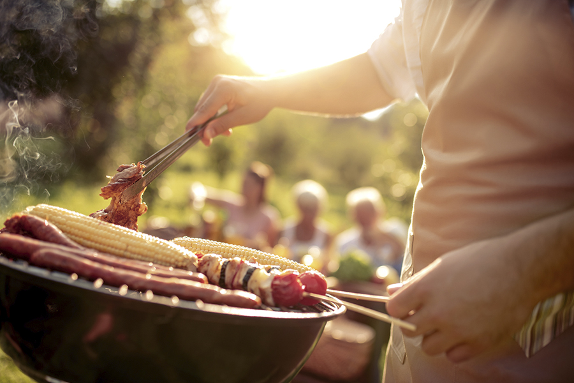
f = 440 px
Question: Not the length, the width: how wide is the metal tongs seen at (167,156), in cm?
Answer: 2.5 centimetres

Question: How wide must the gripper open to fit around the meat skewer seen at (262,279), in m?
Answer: 0.033 metres

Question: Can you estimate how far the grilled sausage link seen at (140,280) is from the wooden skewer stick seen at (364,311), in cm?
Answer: 21.0 centimetres

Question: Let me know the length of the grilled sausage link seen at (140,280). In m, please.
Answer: 0.221 metres

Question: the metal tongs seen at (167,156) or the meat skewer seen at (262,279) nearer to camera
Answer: The meat skewer

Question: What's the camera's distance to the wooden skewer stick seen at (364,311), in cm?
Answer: 40.1 centimetres

